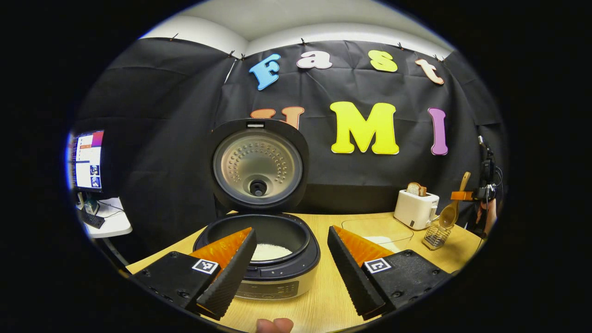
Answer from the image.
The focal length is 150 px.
How far is the toaster near x=415, y=209 from me, looking through this camera in centimeters?
41.9
How far is the point at x=204, y=156 from me, looking through this camera in centimeters?
75.8
How far is the point at x=223, y=122 from me, looking through this camera in centimeters?
78.0
How far is the point at x=325, y=174 from me, looking through this camera in centimeters?
66.4
